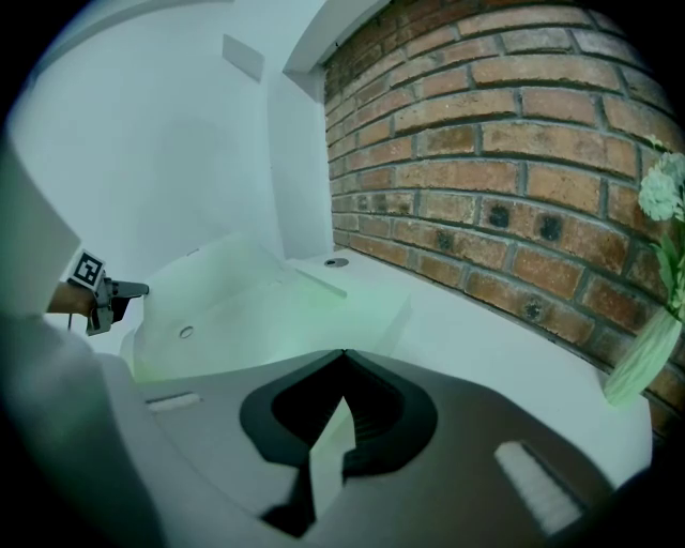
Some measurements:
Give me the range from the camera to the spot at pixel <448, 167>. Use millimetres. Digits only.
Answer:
215
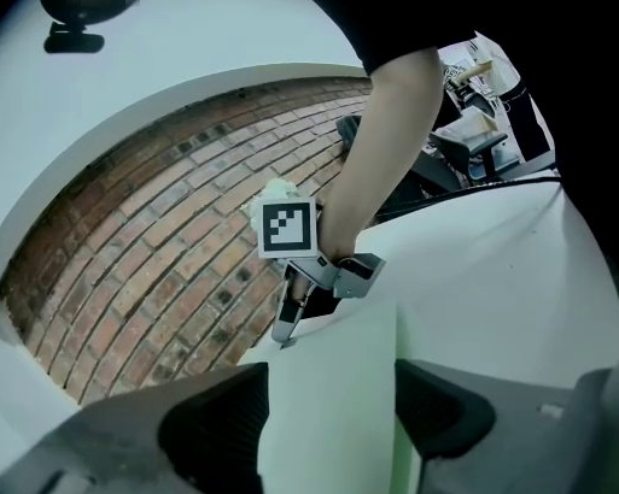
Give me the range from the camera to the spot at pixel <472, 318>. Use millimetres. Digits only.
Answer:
132
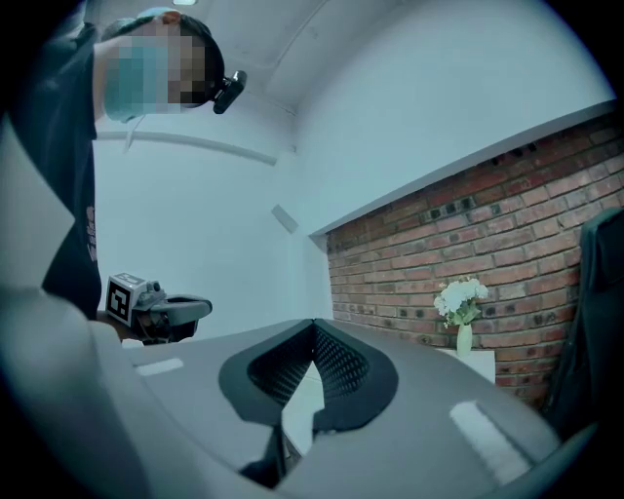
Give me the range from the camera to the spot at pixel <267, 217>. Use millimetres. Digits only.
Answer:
1054
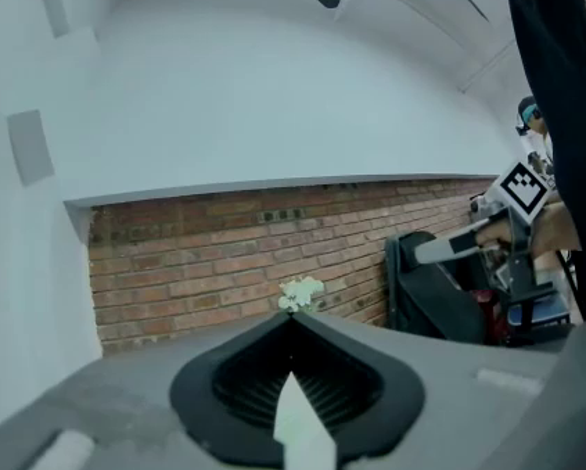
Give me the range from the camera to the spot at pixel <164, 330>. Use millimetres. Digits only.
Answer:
649
